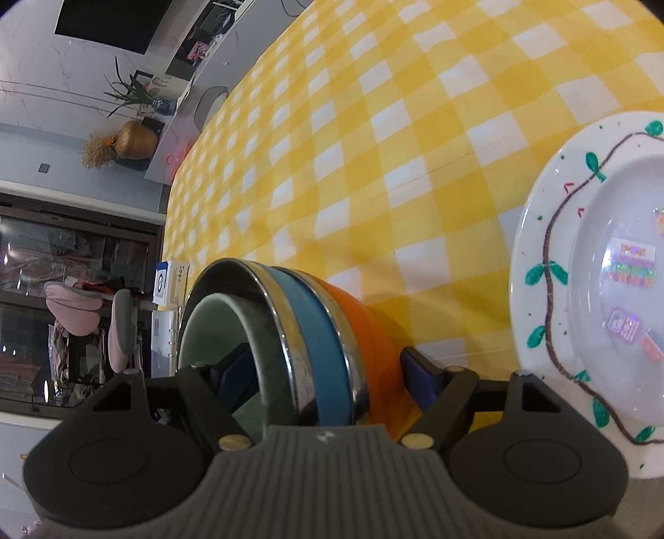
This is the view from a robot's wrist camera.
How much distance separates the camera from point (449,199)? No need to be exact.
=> 16 cm.
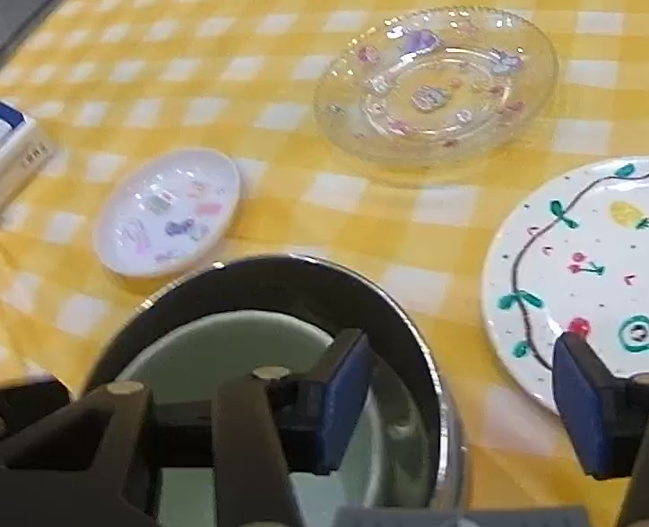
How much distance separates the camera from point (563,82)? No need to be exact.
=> 36 cm.
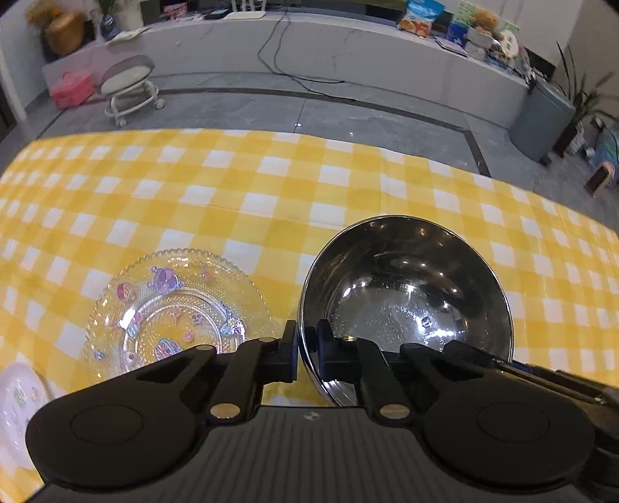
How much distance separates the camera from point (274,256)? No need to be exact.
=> 24 cm.
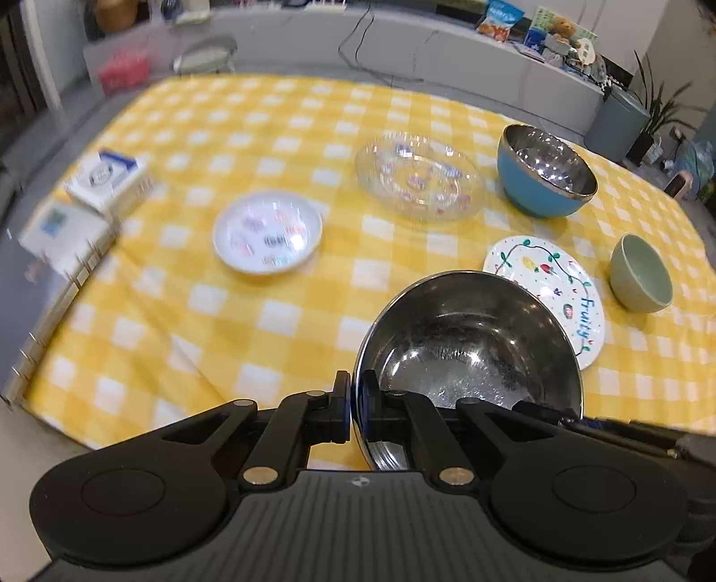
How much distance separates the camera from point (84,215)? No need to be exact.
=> 25 cm.
